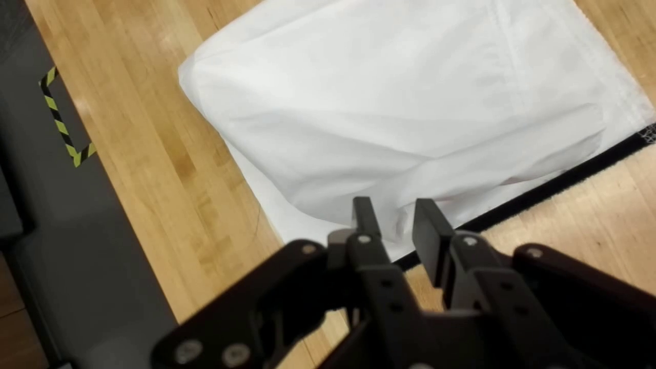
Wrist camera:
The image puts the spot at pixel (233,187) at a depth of 0.40 m.
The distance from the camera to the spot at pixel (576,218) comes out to 0.29 m.
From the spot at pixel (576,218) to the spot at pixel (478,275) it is 0.24 m.
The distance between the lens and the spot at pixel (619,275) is 0.28 m.
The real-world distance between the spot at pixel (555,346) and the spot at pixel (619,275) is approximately 0.27 m.
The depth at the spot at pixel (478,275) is 0.10 m.
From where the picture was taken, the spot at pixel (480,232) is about 0.31 m away.
